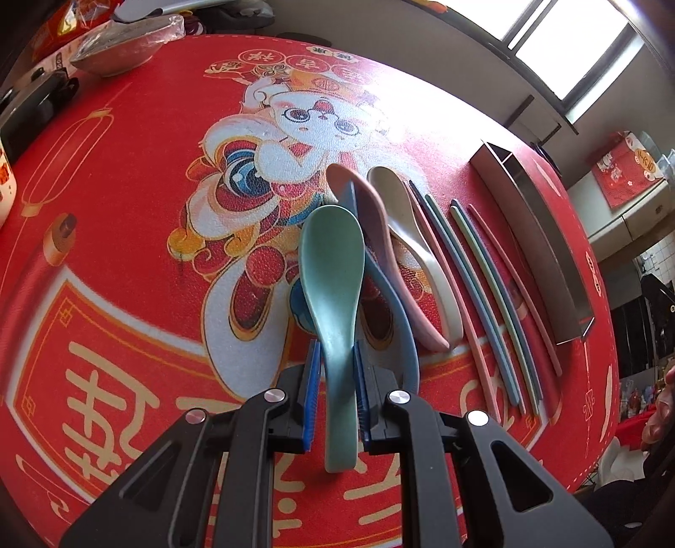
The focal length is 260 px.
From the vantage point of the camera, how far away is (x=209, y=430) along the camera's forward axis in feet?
0.201

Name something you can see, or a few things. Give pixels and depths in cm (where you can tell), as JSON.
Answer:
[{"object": "pink spoon", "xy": [371, 219], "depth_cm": 16.9}, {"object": "chopsticks", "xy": [476, 286], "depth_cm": 19.7}, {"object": "white spoon", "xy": [405, 219], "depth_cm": 19.0}, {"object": "red cloth", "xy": [126, 210], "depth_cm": 13.4}, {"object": "blue spoon", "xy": [396, 320]}, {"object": "green spoon", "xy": [333, 269], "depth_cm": 12.9}]

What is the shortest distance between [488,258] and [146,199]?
11.45 inches

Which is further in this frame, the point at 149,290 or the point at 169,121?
the point at 169,121

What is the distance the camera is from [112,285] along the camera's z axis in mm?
115

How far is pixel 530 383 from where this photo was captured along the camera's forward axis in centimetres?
17.8

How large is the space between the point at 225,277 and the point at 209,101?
0.670 ft

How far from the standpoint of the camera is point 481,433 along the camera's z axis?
5.6 cm

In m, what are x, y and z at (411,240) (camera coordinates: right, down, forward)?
(0.055, -0.029, 0.180)

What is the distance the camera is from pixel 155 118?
0.172m

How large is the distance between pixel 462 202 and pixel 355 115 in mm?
155

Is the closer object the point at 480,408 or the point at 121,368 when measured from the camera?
the point at 121,368

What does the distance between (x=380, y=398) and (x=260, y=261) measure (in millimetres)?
108

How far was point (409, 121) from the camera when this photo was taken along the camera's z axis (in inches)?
11.31

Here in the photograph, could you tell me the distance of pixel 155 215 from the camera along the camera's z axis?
5.55 inches

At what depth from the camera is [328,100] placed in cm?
25.2

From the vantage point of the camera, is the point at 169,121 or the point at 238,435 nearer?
the point at 238,435

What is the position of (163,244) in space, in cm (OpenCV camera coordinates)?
(-10.7, -2.3, 13.6)
